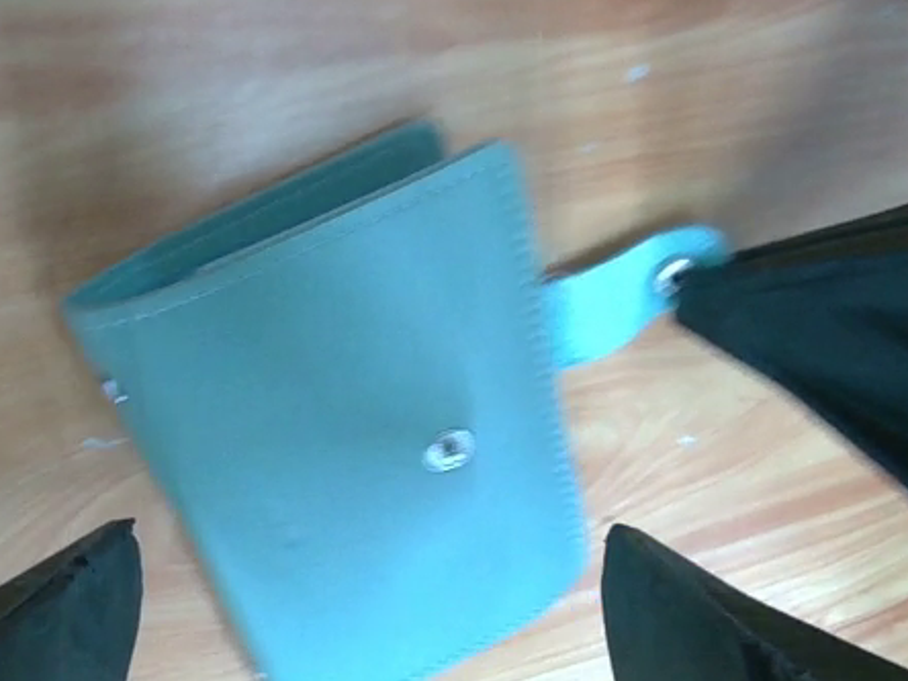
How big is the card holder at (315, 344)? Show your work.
Physical size ≈ 7.7 cm
Opposite edges: (181, 515), (547, 332)
Size in the image = √((547 - 181)² + (515 - 332)²) = 409 px
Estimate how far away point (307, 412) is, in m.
0.156
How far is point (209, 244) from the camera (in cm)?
15.3
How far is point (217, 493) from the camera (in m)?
0.158
